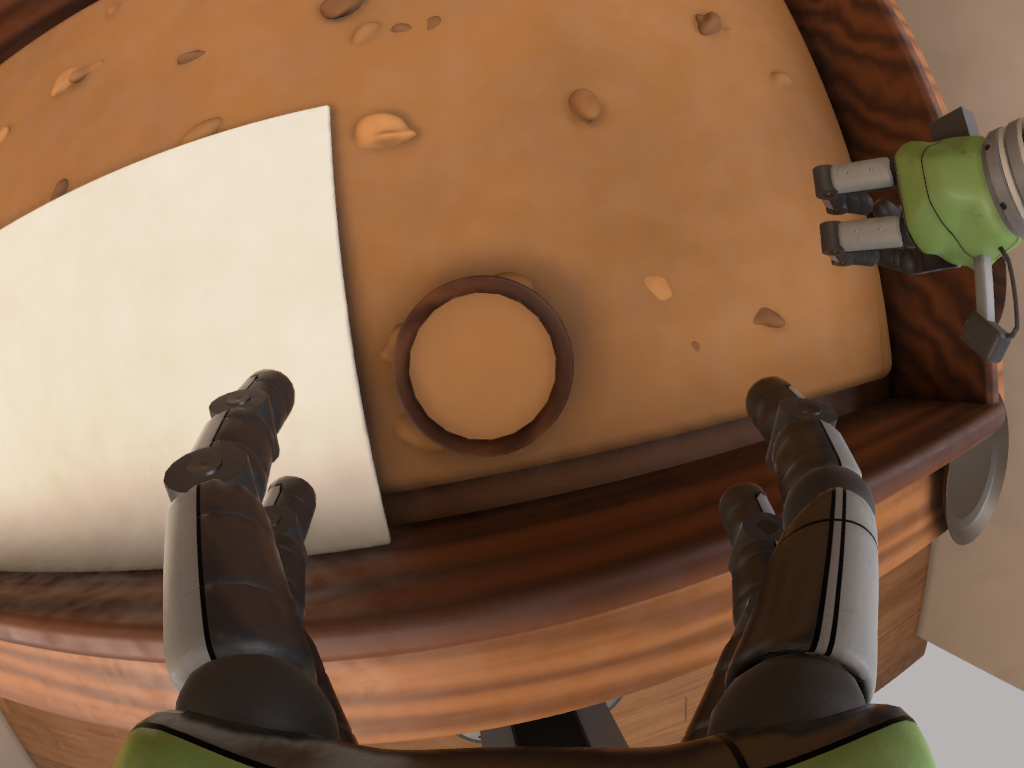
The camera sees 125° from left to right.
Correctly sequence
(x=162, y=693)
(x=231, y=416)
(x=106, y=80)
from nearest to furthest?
(x=231, y=416), (x=106, y=80), (x=162, y=693)

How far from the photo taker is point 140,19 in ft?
0.90

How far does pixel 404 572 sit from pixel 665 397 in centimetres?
23.0

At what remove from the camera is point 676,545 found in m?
0.24

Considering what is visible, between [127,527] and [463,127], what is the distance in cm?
41.8

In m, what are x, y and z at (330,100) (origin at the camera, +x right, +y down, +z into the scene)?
(-0.146, -0.228, 0.311)

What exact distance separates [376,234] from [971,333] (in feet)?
1.26

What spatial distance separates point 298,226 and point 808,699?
357mm

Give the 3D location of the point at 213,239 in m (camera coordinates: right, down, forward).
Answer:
(-0.224, -0.108, 0.292)

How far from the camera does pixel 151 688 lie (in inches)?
13.65

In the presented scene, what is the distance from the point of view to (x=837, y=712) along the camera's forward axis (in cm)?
3.1

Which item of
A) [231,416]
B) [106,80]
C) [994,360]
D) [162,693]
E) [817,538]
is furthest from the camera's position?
[162,693]

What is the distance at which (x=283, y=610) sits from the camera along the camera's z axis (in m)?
0.05

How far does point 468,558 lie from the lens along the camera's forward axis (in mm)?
273

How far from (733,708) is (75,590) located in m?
0.44

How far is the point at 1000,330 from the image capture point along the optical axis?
144mm

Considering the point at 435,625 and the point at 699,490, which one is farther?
the point at 699,490

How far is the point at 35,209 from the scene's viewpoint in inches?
10.13

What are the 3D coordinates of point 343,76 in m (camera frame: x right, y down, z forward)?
(-0.138, -0.252, 0.311)

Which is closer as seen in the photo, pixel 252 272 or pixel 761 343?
pixel 252 272

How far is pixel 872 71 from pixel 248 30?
64.2 cm

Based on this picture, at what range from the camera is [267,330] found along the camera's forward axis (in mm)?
299

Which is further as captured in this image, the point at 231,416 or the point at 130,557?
the point at 130,557
